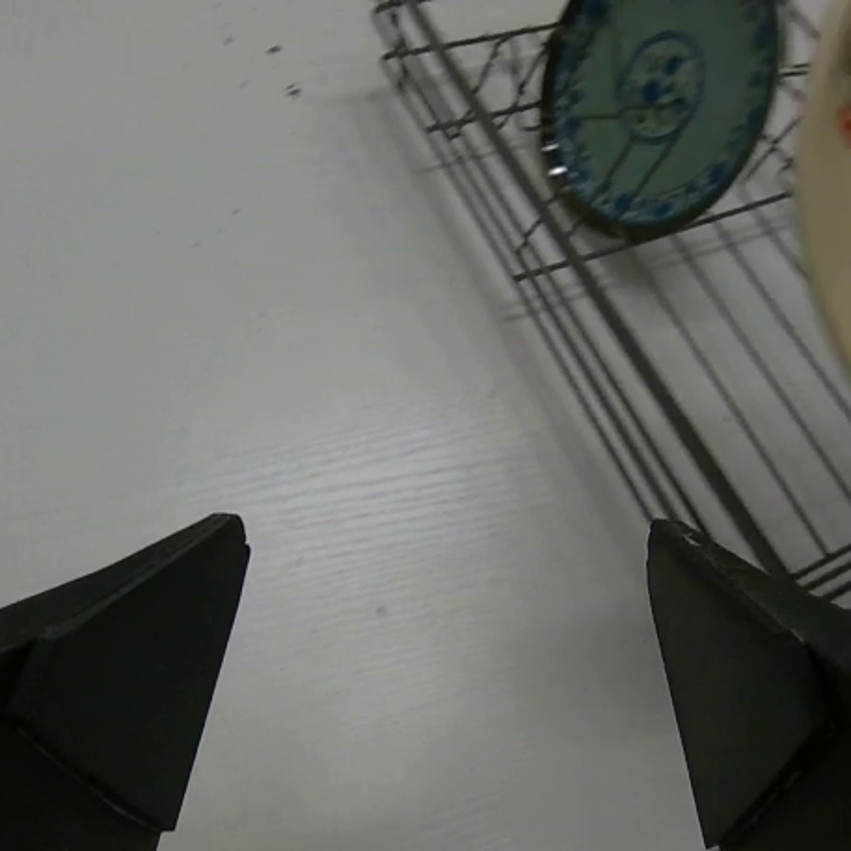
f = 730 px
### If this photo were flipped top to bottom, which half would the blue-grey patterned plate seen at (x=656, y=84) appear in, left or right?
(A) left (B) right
(B)

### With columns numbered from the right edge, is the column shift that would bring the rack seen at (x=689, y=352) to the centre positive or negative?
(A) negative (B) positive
(B)

